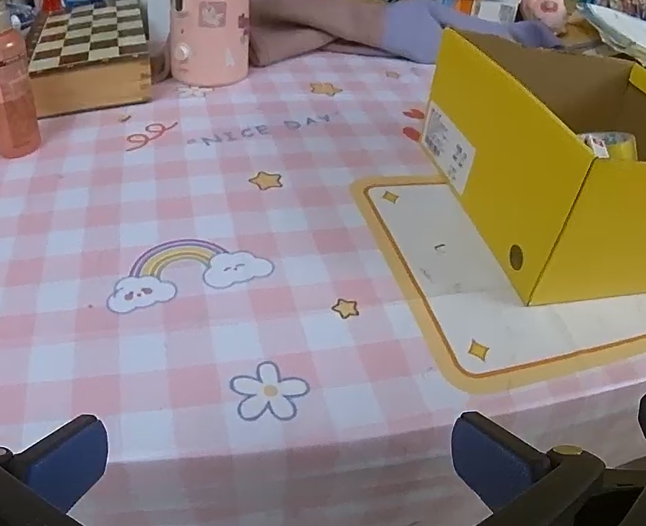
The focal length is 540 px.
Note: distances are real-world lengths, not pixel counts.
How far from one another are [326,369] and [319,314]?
1.66 inches

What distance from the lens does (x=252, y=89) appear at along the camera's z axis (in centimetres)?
56.1

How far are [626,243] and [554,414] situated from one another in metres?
0.129

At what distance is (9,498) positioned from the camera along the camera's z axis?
2.79 inches

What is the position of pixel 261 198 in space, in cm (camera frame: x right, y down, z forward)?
(-4.6, -4.9, 40.8)

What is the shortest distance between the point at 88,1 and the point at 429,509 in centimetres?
75.8

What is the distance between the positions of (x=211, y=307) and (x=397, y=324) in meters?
0.113

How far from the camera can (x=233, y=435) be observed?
0.838ft

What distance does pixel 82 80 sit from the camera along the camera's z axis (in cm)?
47.1

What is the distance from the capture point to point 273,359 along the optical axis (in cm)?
29.5

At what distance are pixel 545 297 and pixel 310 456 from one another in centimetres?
19.8

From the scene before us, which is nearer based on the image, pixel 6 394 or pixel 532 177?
pixel 6 394

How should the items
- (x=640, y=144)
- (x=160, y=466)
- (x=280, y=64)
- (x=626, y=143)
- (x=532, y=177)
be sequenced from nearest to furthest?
(x=160, y=466)
(x=532, y=177)
(x=626, y=143)
(x=640, y=144)
(x=280, y=64)

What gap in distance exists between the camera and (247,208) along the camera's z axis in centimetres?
39.7

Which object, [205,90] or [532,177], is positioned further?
[205,90]

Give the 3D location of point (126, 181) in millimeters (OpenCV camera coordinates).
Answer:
(-156, -66, 407)

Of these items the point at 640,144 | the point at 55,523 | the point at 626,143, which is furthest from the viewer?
the point at 640,144

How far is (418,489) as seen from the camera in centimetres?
29.7

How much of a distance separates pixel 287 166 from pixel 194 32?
199 millimetres

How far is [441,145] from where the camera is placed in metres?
0.459

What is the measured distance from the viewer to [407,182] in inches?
17.69

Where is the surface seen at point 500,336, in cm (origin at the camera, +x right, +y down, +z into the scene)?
(11.3, 4.5, 32.9)

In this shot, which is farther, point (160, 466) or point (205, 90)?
point (205, 90)
